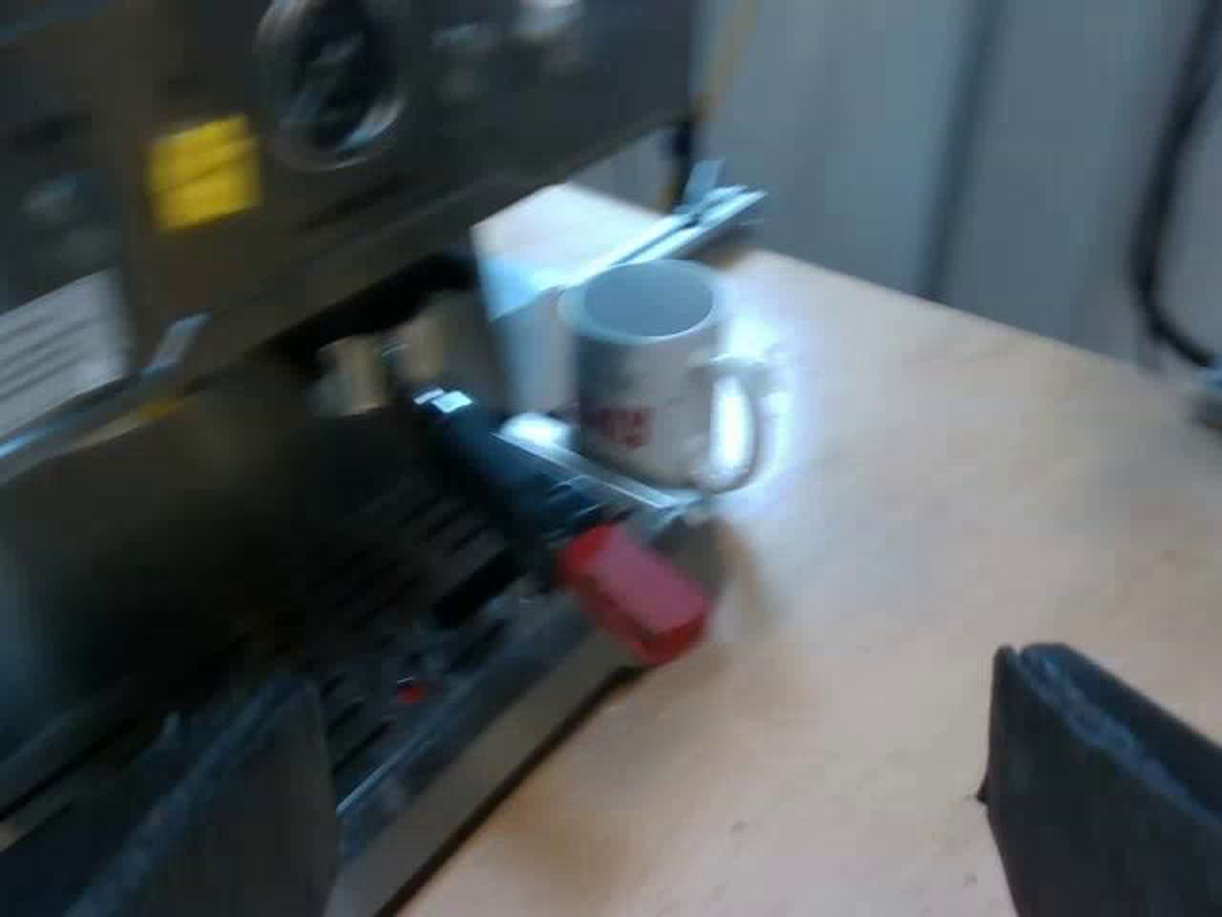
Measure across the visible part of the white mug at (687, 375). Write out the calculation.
Actual span ≈ 9.3 cm
Edge pixels: (580, 392), (765, 364)
Span in pixels = sqrt((765 - 580)^2 + (392 - 364)^2) = 187 px
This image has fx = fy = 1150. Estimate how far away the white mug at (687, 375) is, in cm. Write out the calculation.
Depth = focal length * actual span / span in pixels = 1150 * 9.3 / 187 = 57.2 cm
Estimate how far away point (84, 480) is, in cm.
40.1
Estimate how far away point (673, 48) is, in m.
0.386
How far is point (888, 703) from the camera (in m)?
0.483
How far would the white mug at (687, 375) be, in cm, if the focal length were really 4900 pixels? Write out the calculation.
Depth = focal length * actual span / span in pixels = 4900 * 9.3 / 187 = 243.7 cm
